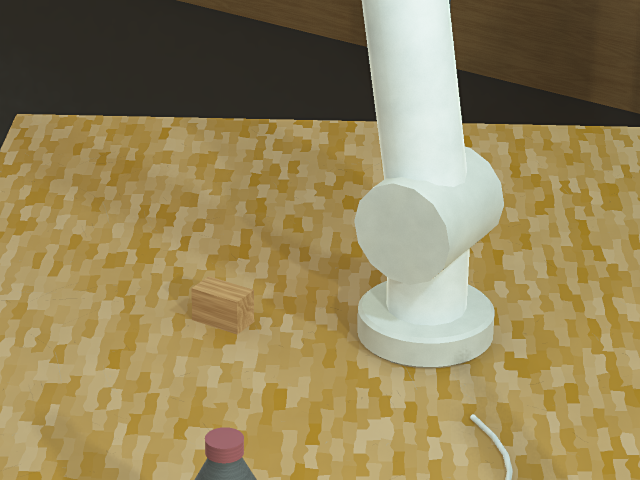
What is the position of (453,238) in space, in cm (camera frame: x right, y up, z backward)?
(12.8, 0.1, -176.8)

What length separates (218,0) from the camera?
4.831 metres

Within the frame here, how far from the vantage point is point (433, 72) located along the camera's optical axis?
5.709 feet

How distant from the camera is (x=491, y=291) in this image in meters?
1.981

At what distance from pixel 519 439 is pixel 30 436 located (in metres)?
0.458

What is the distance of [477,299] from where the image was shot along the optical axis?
1.892 metres

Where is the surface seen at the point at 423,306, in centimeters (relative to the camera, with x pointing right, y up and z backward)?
(10.3, -6.6, -183.4)

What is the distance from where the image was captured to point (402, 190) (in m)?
1.767

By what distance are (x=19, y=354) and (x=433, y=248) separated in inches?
17.08

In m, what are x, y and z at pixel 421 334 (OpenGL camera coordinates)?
(0.101, -0.094, -1.827)

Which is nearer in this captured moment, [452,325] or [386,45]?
[386,45]

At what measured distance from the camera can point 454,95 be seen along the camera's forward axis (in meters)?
1.766

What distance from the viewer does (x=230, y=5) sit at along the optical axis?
4815 millimetres

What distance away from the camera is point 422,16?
5.635 feet

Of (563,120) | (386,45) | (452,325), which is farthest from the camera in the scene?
(563,120)

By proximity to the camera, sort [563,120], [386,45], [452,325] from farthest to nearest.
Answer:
[563,120] → [452,325] → [386,45]

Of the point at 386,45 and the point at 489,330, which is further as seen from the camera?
the point at 489,330

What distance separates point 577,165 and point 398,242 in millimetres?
547

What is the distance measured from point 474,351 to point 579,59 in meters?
2.537

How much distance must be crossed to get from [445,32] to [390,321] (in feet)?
0.994

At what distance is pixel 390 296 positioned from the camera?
1857 mm

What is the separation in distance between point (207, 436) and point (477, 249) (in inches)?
28.66
